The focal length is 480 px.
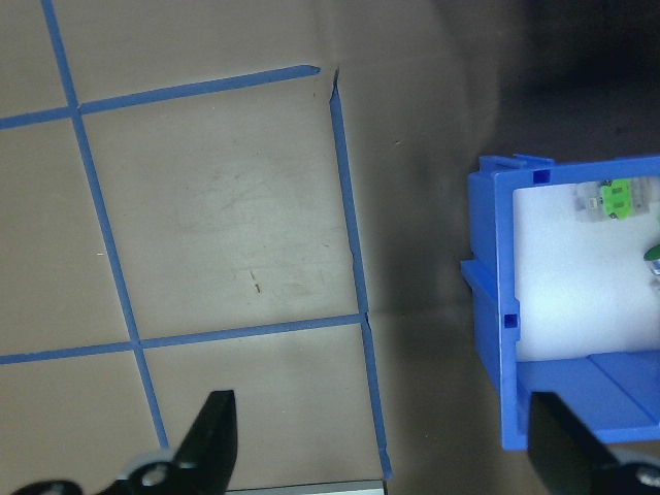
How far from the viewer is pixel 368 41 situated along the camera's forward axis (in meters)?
0.409

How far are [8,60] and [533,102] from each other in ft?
1.547

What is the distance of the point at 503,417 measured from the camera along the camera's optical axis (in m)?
0.340

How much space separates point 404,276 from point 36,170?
14.47 inches

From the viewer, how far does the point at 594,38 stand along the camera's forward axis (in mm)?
396

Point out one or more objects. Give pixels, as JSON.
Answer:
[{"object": "button box", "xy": [495, 310]}]

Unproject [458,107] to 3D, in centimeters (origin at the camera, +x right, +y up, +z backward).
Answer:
(10.8, 12.3, -41.7)

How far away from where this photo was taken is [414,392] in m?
0.487

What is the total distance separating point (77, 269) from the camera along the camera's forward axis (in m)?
0.479

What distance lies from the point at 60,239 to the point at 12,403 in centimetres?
20.5

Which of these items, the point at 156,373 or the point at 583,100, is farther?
the point at 156,373

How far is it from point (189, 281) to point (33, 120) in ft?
0.679

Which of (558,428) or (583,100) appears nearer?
(558,428)

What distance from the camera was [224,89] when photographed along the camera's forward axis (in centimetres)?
42.7

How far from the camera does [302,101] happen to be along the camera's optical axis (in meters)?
0.425

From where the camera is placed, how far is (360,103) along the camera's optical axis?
42.2cm

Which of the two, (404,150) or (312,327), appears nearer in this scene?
(404,150)

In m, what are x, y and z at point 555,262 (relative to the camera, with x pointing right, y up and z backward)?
(0.199, -0.013, -0.429)
